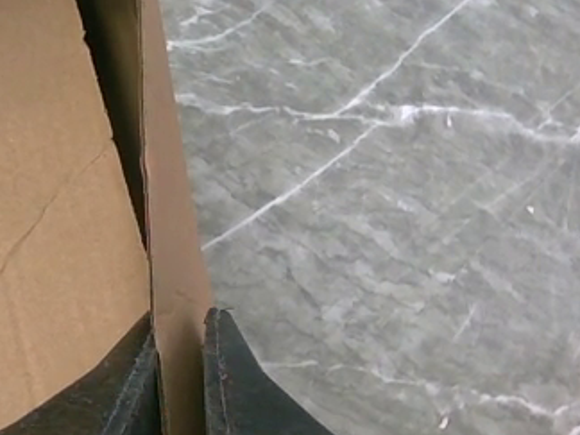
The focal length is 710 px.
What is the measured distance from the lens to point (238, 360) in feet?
0.359

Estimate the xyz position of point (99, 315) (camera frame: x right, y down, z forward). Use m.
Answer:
(-0.042, 0.022, 0.152)

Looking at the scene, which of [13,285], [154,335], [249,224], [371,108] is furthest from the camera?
[371,108]

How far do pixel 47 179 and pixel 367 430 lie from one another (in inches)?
10.67

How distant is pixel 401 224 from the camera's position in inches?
16.79

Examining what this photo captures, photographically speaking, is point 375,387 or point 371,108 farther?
point 371,108

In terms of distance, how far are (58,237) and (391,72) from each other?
334 mm

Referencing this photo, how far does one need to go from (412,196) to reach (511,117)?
0.101 meters

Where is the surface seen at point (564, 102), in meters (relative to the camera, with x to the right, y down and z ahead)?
(0.186, -0.078, 0.507)

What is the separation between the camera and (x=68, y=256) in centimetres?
15.6

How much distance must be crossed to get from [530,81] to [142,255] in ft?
1.329

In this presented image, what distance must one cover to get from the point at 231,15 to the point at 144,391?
35.4 centimetres

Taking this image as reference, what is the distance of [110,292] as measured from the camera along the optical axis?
15.4 centimetres

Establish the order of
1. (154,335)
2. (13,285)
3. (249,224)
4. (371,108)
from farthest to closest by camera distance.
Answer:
(371,108), (249,224), (13,285), (154,335)

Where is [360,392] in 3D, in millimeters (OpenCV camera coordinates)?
(38, 95, 385)

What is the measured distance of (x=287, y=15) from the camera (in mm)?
436

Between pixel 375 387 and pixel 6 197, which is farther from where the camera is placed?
pixel 375 387

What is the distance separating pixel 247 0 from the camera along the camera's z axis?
0.427 metres

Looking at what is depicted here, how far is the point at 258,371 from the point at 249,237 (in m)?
0.281

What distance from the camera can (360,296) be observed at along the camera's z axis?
1.318ft

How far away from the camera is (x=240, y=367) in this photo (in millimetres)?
106

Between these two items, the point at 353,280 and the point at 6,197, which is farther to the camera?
the point at 353,280

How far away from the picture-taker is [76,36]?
171 mm
